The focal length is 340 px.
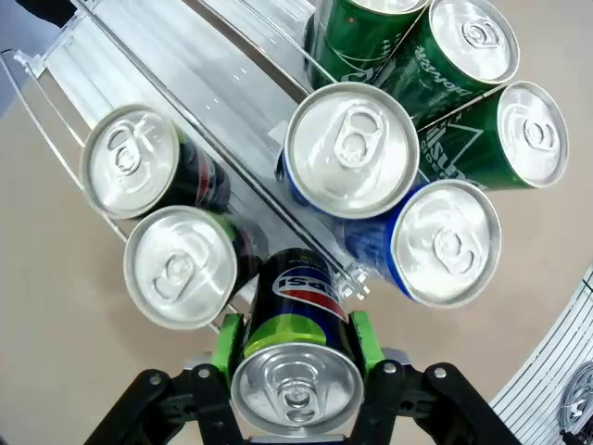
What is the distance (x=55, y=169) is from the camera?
0.25m

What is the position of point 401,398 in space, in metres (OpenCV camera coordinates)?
(0.034, 0.056, 0.095)

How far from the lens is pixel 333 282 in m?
0.17

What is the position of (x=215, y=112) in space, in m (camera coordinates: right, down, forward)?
(-0.066, -0.089, 0.250)

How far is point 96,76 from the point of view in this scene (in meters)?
0.24

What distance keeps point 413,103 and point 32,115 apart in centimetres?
33.4

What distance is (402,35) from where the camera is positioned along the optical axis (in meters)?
0.14

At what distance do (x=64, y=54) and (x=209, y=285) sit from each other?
294 millimetres

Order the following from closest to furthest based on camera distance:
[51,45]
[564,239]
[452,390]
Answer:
[452,390]
[51,45]
[564,239]

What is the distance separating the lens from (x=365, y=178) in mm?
121

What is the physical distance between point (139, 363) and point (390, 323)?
0.751 ft

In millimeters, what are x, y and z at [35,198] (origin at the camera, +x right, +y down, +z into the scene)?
(-252, -25, 248)

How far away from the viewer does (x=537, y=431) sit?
450 millimetres

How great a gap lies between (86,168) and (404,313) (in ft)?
0.85

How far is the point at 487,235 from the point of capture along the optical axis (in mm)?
128

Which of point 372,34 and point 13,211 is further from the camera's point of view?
point 13,211

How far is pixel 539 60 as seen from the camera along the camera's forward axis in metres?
0.27

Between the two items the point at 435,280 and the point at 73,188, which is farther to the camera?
the point at 73,188

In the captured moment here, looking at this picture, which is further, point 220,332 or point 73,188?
point 73,188

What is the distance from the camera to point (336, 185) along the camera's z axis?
121mm

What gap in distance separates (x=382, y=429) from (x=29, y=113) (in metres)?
0.38

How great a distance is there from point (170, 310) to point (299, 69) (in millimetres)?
212

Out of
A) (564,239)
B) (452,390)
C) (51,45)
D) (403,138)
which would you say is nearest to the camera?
(452,390)
